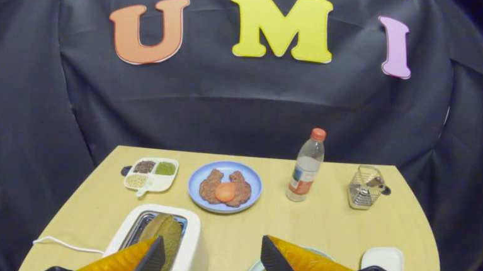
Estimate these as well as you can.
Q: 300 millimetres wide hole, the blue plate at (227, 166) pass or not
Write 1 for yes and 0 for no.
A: 1
